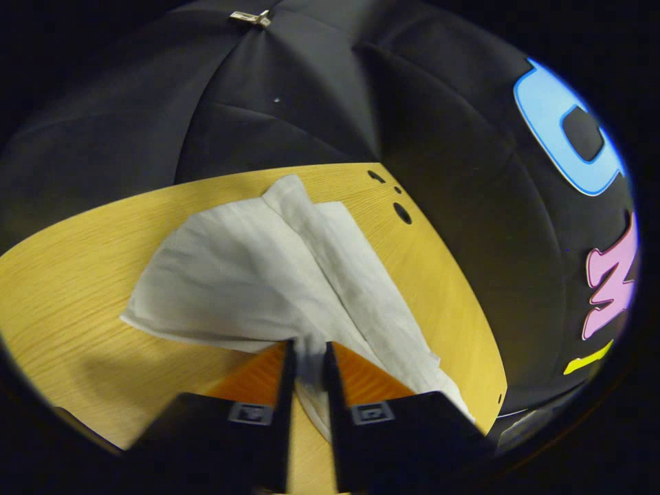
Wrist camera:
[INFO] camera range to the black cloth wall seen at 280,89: 36 cm
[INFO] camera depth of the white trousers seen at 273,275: 15 cm
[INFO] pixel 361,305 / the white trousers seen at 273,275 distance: 8 cm
